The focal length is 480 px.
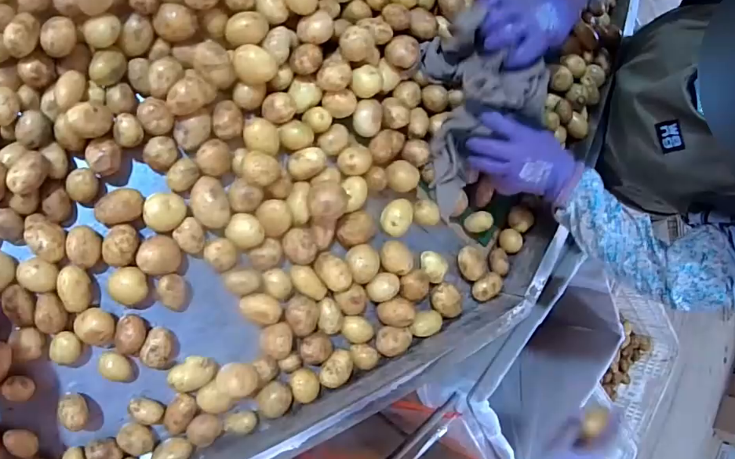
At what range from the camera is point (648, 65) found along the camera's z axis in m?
0.554

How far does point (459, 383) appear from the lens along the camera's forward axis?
0.792 meters

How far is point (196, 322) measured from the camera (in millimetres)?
523

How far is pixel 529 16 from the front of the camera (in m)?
0.498

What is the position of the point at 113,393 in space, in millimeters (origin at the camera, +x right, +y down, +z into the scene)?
(-295, 193, 489)

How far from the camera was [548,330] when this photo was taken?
1.148 metres

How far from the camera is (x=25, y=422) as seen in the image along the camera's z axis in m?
0.425

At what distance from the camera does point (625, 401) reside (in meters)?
1.369

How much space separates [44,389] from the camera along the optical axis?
44.0 cm

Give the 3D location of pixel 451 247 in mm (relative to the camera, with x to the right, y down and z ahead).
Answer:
(115, 21, 653)

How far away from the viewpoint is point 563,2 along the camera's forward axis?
506mm
